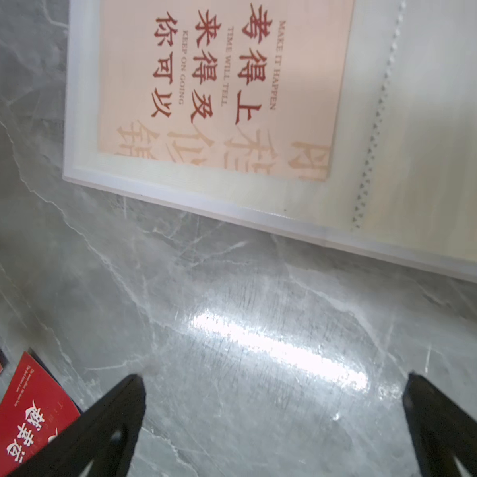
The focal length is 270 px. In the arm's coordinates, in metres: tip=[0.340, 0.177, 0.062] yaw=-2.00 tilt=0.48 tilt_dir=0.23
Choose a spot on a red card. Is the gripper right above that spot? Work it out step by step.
Red card: pixel (37, 411)
Where the gripper would land: (304, 328)
Error right in the picture ≈ -0.224 m
Error up in the picture ≈ -0.098 m
Picture right, in the arm's axes = (cos(yaw), sin(yaw)) = (cos(-2.00), sin(-2.00)) = (-0.416, -0.909)
Picture up, in the arm's axes = (-sin(yaw), cos(yaw)) = (0.909, -0.416)
Move = error right · picture right + error up · picture up = -0.224 · (-0.416, -0.909) + (-0.098) · (0.909, -0.416) = (0.004, 0.244) m
New position = tip + move = (0.340, 0.177) + (0.004, 0.244) = (0.344, 0.421) m
Length of the move = √(0.004² + 0.244²) = 0.244 m
Lined up (within 0.02 m)? 0.244 ≥ 0.02, so no
